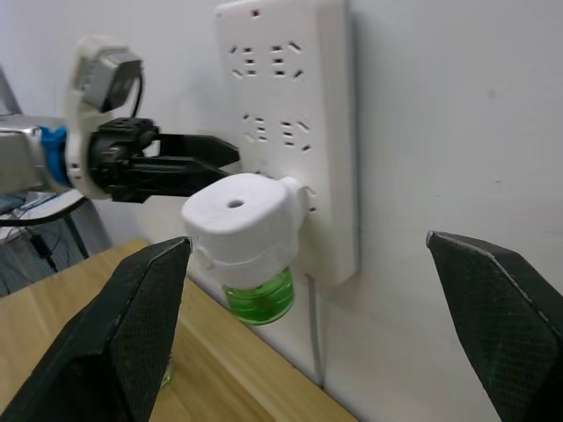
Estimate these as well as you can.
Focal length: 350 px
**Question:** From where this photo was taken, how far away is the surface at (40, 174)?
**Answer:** 252mm

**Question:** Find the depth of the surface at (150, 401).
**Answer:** 73mm

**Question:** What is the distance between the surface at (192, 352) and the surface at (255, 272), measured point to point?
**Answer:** 277mm

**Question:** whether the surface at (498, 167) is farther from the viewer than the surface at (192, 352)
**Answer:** no

